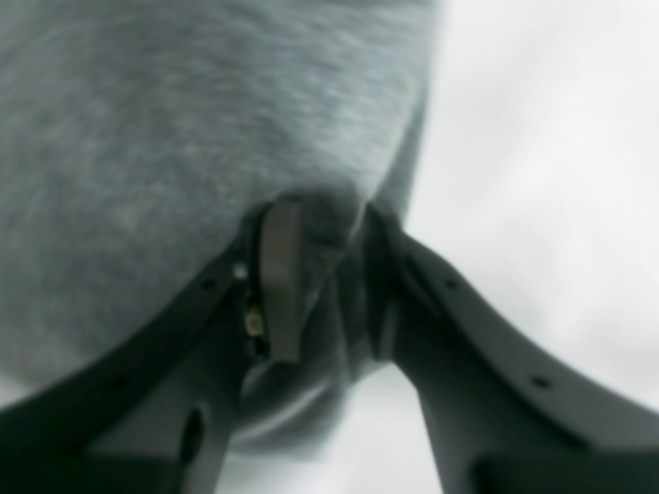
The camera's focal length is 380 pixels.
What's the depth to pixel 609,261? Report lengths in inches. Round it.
about 4 inches
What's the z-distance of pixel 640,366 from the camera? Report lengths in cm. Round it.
about 11 centimeters
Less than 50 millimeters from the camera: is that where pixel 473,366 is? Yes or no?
no
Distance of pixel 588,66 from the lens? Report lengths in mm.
about 120 millimeters
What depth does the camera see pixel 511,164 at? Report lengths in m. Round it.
about 0.12 meters
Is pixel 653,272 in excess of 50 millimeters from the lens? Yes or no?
yes
